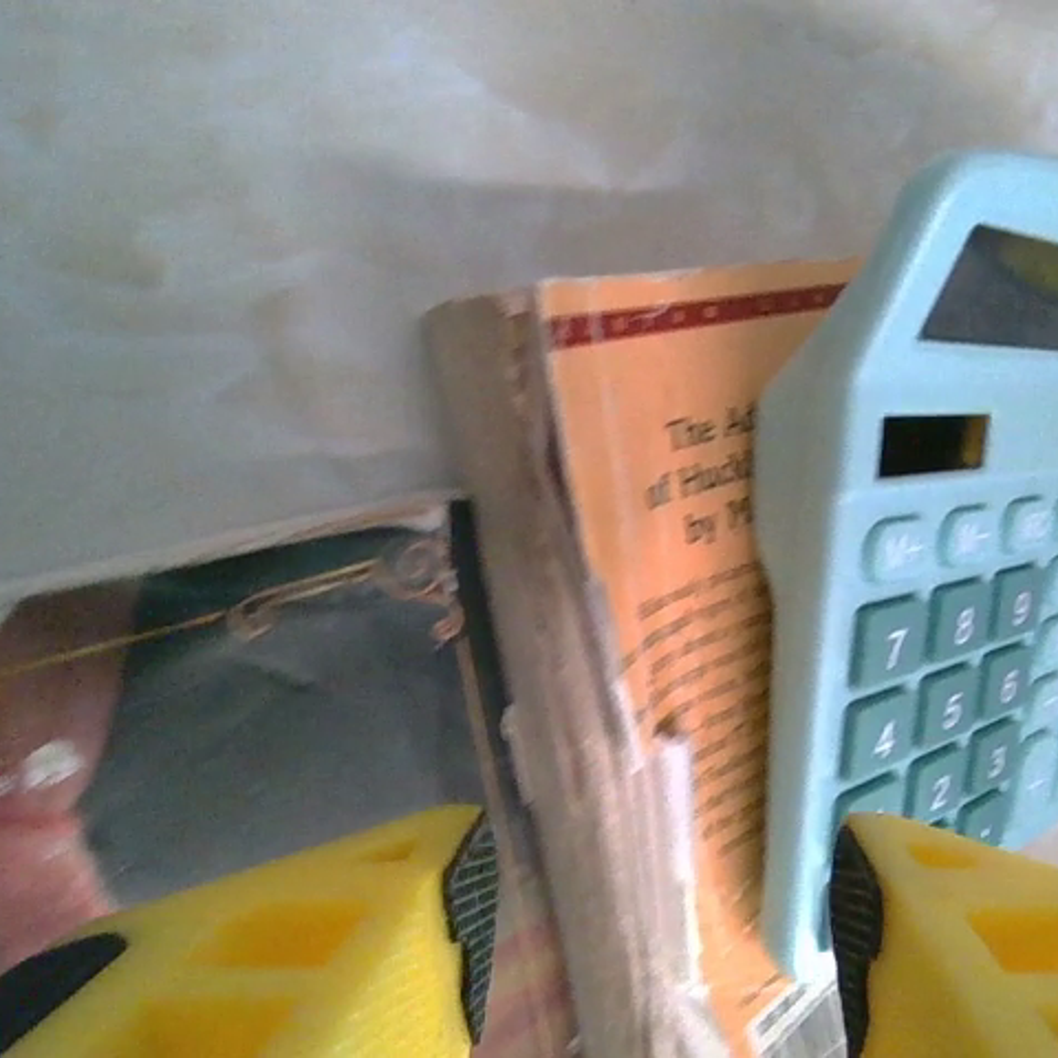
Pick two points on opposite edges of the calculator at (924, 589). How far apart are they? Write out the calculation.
Real span ≈ 14.3 cm
Edges: (805, 977), (1057, 157)
Span in pixels = √((1057 − 805)² + (977 − 157)²) = 858 px
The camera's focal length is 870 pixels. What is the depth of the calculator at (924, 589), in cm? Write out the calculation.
Depth = focal length × real span / span in pixels = 870 × 14.3 / 858 = 14.5 cm
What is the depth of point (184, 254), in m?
0.122
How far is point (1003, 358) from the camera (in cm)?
14.9
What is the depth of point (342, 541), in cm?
12.5
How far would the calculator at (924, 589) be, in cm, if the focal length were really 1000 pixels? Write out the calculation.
Depth = focal length × real span / span in pixels = 1000 × 14.3 / 858 = 16.7 cm
